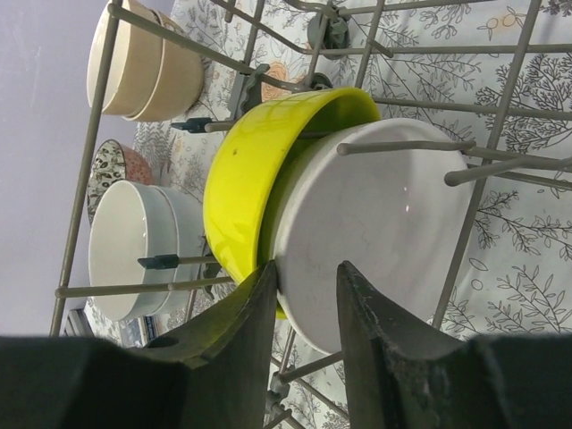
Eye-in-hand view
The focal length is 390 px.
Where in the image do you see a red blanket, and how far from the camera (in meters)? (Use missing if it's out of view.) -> missing
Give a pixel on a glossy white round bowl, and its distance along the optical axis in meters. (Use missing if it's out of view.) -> x=373, y=223, 0.180 m
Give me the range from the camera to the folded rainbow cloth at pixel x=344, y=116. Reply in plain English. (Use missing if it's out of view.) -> missing
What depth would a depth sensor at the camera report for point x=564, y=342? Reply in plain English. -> Close to 0.032 m.
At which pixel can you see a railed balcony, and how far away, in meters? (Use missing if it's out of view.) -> missing
